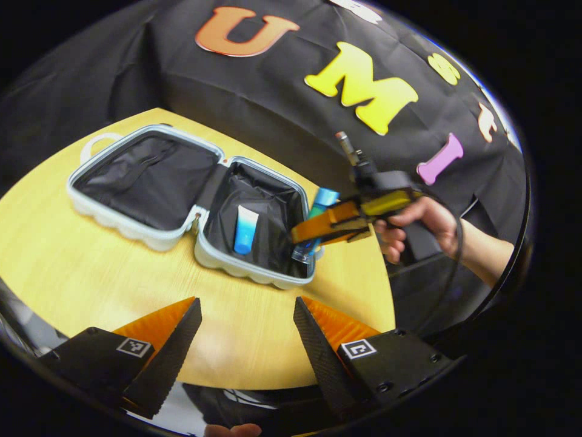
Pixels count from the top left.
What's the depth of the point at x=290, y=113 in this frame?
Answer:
21.4 inches
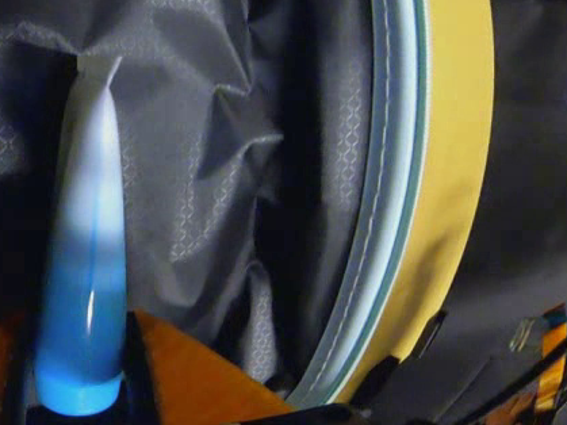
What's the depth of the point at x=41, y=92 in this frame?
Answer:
4.1 inches
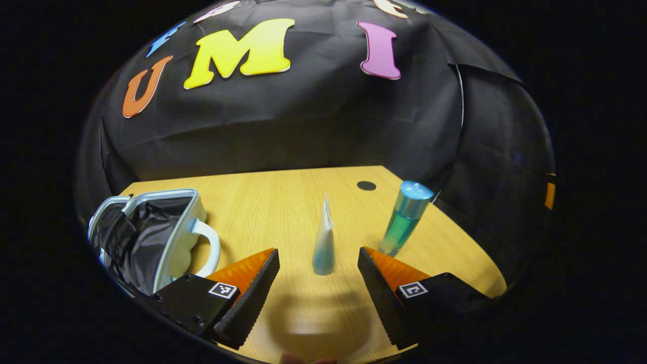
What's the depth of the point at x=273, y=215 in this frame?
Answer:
11.4 inches
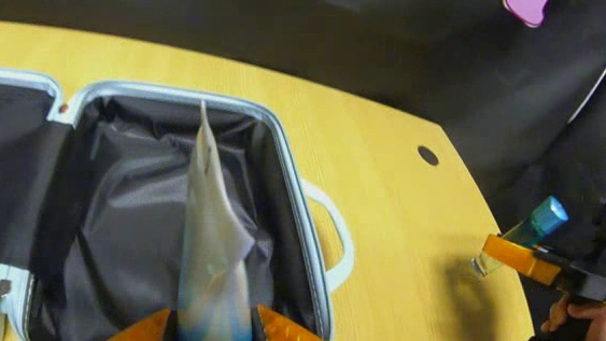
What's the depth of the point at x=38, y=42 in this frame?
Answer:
15.0 inches
